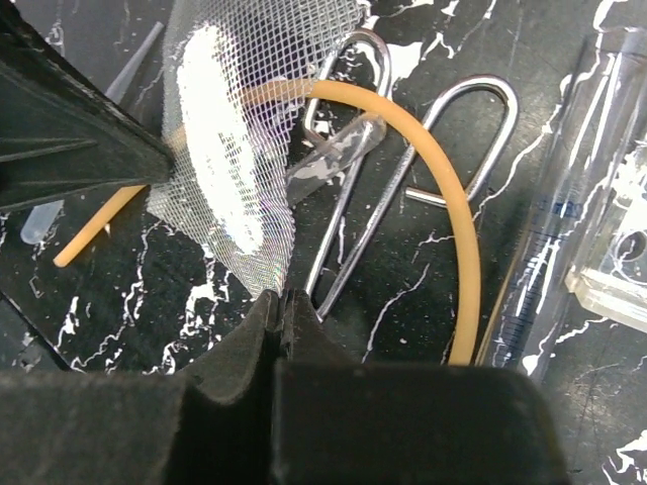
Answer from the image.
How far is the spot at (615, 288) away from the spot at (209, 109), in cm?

16.4 centimetres

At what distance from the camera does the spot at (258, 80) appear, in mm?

Depth: 183 millimetres.

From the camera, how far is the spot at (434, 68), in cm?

I'd estimate 16.2 centimetres.

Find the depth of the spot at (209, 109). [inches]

It's about 7.2 inches away.

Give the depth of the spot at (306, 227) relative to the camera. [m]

Looks like 0.189 metres.

